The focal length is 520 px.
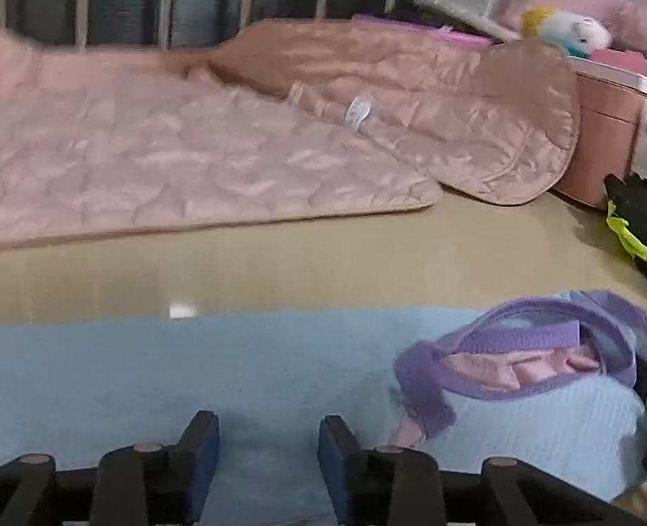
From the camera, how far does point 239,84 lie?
29.20 inches

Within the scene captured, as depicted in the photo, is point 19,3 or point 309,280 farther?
point 19,3

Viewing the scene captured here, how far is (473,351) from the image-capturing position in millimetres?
211

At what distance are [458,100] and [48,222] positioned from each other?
1.627ft

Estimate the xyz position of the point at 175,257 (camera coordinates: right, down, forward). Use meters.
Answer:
(-0.083, -0.004, 0.284)

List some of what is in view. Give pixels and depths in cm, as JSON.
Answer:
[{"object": "light blue garment", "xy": [48, 384], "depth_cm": 17.1}, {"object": "table", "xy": [132, 280], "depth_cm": 25.6}, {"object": "pink quilted jacket", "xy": [104, 155], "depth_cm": 40.3}]

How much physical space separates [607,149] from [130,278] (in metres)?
0.453

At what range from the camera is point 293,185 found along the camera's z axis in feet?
1.249

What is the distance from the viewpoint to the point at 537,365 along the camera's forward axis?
20.9 centimetres

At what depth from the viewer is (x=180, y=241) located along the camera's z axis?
11.83 inches

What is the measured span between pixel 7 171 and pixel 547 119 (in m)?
0.510

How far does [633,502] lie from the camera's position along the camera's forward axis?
167 millimetres

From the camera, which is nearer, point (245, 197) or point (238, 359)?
point (238, 359)

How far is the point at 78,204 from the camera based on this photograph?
12.30 inches

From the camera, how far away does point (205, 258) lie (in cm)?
28.7

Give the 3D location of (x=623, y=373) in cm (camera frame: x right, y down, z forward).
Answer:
(13.4, 4.6, 20.0)

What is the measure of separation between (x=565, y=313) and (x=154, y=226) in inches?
9.25

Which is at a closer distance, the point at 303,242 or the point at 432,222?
the point at 303,242
